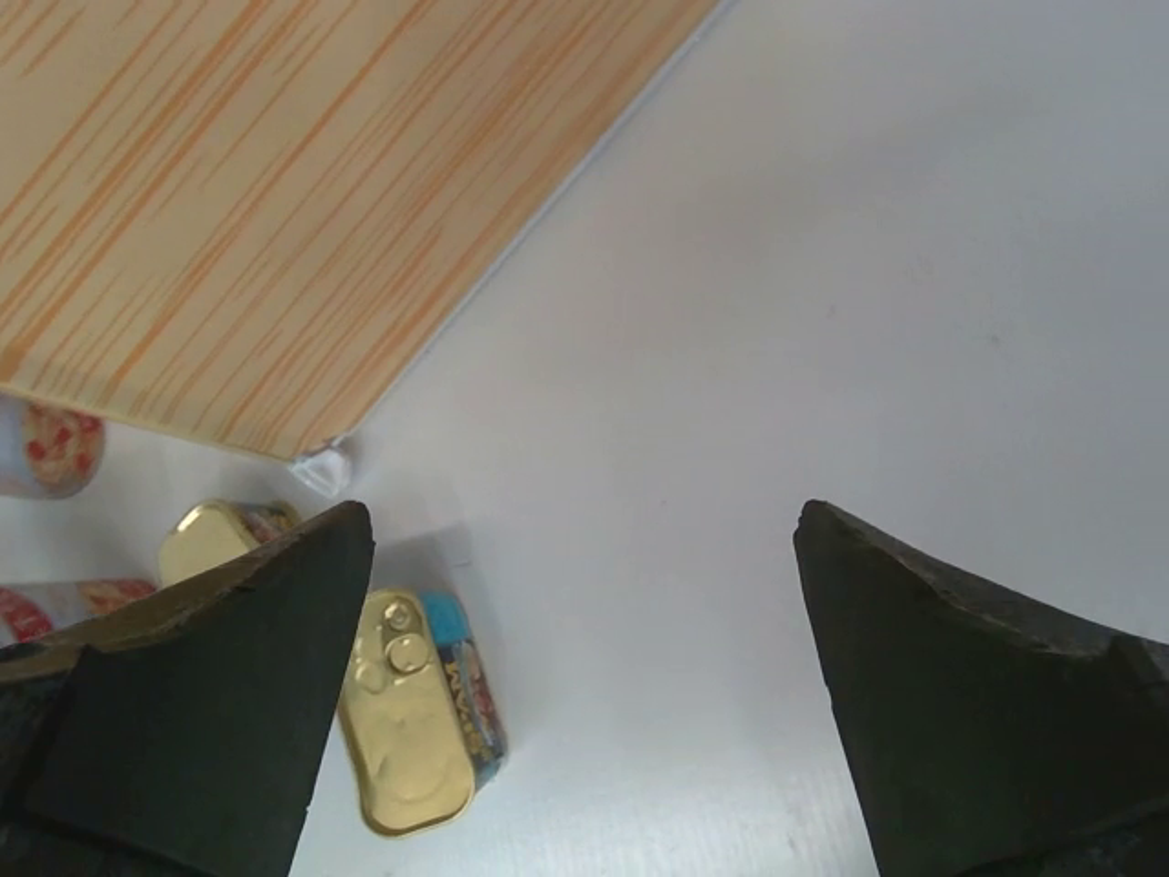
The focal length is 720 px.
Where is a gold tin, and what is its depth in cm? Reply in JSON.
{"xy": [404, 731], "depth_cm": 30.6}
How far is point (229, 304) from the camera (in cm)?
25.9
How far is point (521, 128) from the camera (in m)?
0.32
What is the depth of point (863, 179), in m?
0.35
